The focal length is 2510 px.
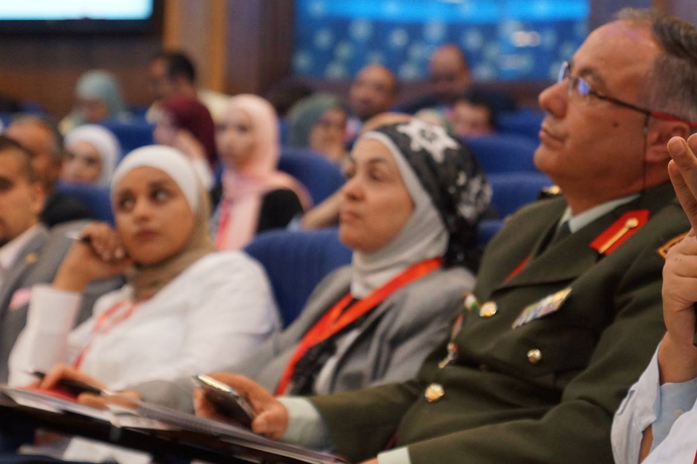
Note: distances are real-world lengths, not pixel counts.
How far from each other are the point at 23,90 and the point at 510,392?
38.2ft

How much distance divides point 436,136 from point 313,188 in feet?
14.7

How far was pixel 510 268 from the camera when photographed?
4.43 m

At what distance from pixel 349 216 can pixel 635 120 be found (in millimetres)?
1022

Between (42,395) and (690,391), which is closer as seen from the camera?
(690,391)

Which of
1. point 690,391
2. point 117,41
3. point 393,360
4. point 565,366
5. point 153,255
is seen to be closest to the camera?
point 690,391

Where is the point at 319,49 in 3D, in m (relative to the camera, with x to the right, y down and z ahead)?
(-0.17, -1.08, 14.80)

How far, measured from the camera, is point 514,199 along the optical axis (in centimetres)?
678

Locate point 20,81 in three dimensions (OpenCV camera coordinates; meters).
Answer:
(-2.00, -0.92, 15.35)

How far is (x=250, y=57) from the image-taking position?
46.9 ft

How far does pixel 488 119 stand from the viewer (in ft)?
36.5

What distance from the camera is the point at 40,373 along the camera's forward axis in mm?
4775

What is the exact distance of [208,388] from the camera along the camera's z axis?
418 cm

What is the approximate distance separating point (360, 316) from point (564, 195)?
62 cm

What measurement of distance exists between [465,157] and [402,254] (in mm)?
328

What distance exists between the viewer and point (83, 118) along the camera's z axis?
13.7 metres

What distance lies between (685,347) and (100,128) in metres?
8.15

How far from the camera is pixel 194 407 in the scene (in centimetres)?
488

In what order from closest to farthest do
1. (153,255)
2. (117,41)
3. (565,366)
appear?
(565,366)
(153,255)
(117,41)

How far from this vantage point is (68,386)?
4.64m

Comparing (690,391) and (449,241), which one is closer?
(690,391)

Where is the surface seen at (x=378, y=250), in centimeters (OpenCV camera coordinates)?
(6, 4, 504)

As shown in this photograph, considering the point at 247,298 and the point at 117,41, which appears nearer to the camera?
the point at 247,298
